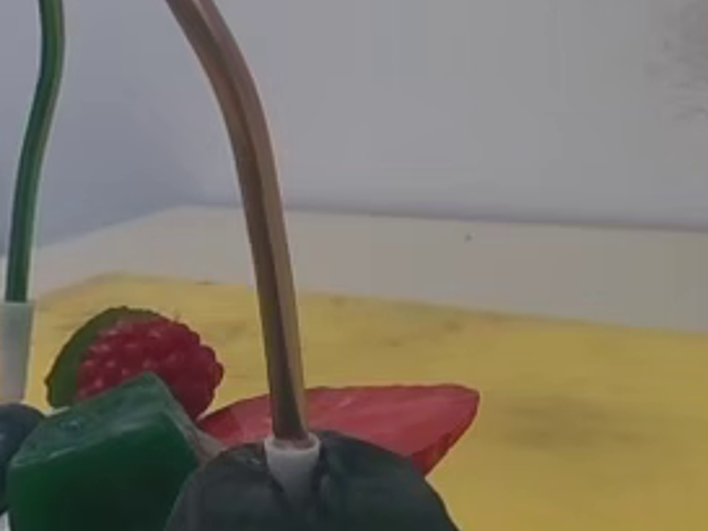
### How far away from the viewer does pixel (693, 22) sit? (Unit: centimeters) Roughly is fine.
64 cm

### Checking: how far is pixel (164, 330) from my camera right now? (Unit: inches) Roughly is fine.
5 in

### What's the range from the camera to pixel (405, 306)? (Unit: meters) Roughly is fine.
0.49 m

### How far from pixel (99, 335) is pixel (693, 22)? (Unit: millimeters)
570 mm

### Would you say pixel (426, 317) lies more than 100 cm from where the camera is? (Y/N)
N

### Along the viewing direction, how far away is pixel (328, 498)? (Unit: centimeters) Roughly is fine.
8 cm

